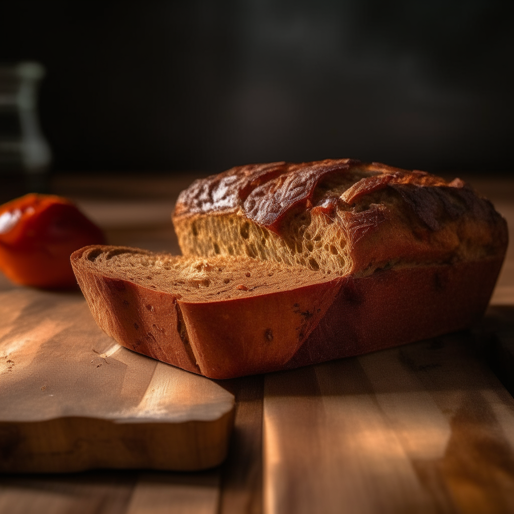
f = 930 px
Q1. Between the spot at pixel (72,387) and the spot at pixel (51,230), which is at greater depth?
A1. The spot at pixel (51,230)

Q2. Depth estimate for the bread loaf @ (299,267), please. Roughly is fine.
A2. Approx. 46cm

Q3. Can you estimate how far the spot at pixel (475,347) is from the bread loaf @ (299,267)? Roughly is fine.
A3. Approx. 10cm

